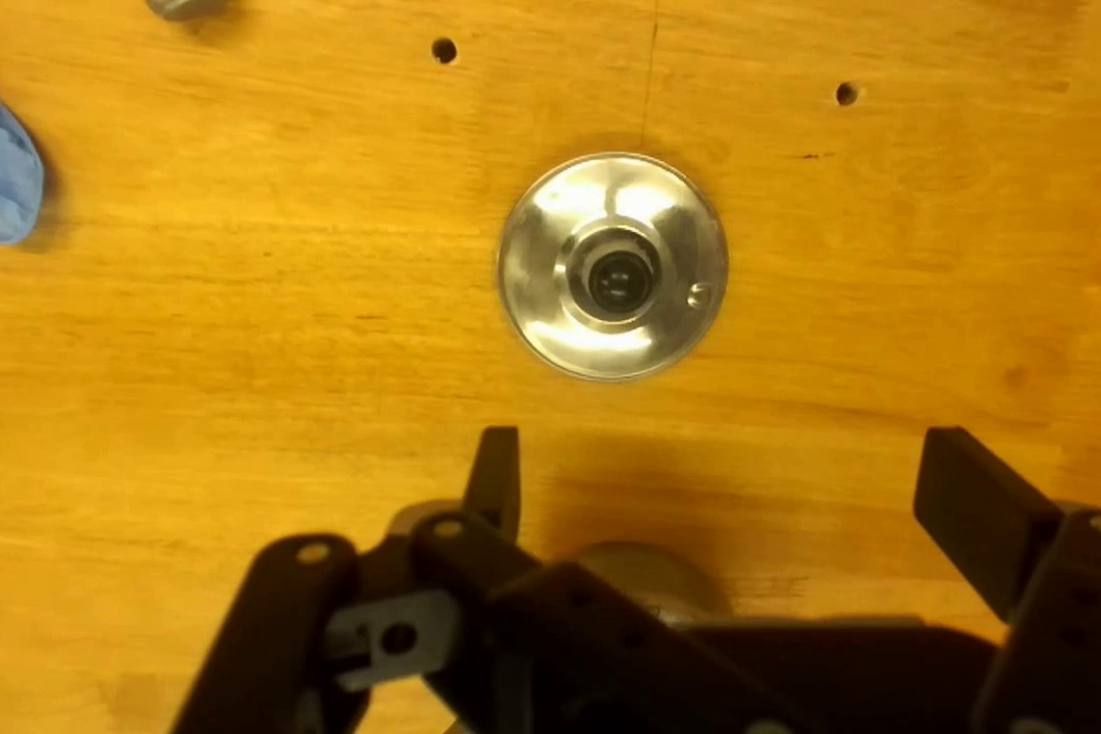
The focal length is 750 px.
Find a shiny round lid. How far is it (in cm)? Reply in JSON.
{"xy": [612, 258], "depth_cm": 29.6}
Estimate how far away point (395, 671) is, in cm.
11.5
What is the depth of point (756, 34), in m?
0.289
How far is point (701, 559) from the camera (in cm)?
36.3
